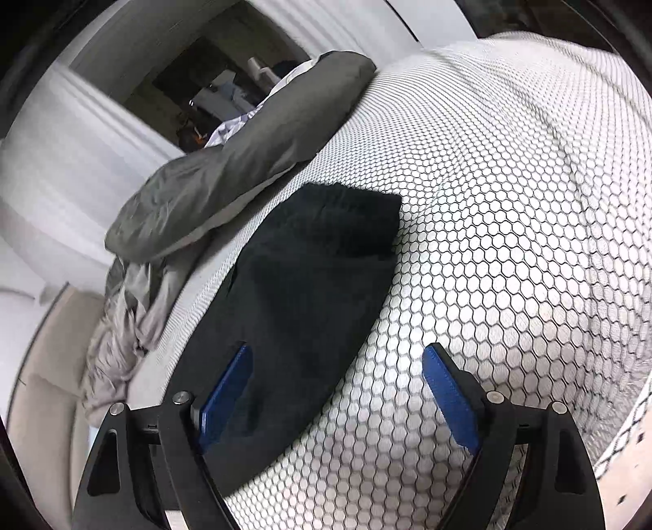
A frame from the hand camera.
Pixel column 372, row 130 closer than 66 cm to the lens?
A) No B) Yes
B
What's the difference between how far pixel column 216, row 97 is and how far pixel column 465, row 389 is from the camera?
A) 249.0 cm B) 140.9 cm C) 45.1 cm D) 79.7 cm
A
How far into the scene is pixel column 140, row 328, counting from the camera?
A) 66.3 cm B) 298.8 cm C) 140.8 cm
A
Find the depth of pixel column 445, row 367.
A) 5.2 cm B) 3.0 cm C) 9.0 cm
C
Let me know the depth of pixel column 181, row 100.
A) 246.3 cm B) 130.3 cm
A
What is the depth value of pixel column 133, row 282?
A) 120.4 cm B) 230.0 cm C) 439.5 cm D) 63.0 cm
D
